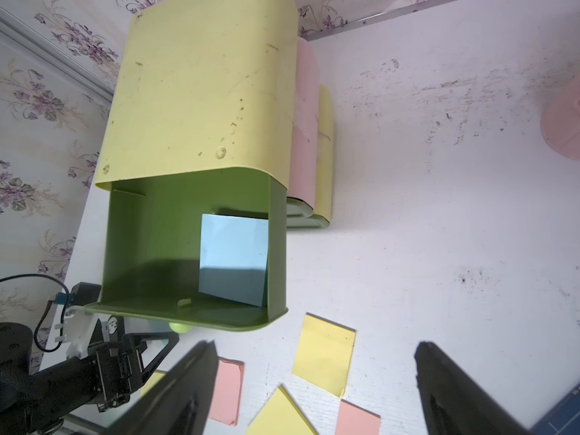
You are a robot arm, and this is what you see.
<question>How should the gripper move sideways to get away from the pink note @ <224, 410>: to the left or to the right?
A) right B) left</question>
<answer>A</answer>
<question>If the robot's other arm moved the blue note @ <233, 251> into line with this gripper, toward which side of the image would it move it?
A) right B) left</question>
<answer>A</answer>
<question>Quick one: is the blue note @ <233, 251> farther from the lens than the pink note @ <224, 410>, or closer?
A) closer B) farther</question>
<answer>A</answer>
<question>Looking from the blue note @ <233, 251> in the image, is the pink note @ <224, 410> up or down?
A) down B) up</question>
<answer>A</answer>
